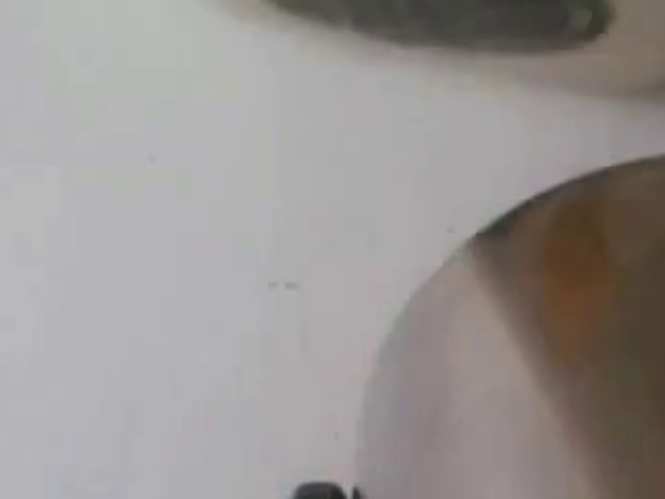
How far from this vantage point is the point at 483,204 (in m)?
0.24

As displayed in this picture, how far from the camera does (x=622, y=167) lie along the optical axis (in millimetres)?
146

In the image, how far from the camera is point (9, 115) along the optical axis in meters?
0.24

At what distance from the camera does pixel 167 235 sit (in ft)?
0.79

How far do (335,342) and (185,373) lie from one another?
1.40 inches

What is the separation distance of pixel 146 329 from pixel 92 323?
0.49 inches

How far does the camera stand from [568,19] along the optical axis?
188 millimetres

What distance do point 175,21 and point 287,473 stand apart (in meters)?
0.11

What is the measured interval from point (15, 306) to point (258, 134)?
69 millimetres

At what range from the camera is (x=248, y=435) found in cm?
23.8

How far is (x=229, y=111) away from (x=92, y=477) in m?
0.09

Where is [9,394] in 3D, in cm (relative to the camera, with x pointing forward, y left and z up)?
(23.8, 7.4, -3.3)

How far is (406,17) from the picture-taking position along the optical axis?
0.21 meters

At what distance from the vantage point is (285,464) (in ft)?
0.78

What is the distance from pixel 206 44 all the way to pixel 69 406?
0.09 meters

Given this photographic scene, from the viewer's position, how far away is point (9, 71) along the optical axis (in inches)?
9.52

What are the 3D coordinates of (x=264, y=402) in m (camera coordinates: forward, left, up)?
(0.239, 0.016, -0.036)

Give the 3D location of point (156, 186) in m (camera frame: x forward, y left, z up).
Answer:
(0.241, 0.041, 0.015)
